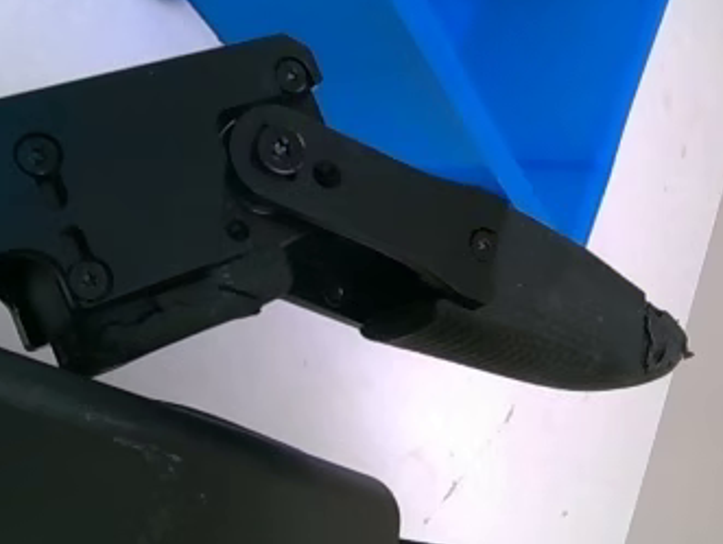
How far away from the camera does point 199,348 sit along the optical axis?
9.78 inches

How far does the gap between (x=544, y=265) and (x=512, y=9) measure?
234mm

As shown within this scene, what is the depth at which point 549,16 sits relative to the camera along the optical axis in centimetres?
30.8

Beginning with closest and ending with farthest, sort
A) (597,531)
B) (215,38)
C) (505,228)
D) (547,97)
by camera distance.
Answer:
(505,228), (215,38), (547,97), (597,531)

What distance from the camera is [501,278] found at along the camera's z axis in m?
0.10

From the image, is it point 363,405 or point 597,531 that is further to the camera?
point 597,531

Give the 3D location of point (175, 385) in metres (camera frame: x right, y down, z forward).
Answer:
(-0.053, 0.032, 0.242)

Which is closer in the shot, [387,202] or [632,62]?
[387,202]

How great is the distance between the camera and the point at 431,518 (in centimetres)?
36.2

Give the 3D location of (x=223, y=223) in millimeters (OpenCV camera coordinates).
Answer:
(-13, -5, 84)

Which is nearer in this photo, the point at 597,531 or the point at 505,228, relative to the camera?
the point at 505,228

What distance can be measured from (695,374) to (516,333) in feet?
2.01

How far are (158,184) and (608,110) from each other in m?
0.23

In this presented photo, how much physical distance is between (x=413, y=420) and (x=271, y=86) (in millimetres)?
266

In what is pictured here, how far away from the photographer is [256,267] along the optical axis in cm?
8.7

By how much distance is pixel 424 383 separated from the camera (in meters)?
0.35

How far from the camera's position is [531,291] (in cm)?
10.3

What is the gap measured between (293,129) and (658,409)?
1.799 feet

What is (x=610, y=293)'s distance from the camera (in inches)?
4.42

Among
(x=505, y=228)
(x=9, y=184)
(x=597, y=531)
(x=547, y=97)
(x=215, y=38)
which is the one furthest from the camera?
(x=597, y=531)

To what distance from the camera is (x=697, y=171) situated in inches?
22.59

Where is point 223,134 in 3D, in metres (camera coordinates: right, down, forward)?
(-0.014, -0.014, 0.086)

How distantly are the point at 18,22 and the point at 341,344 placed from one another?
0.503ft
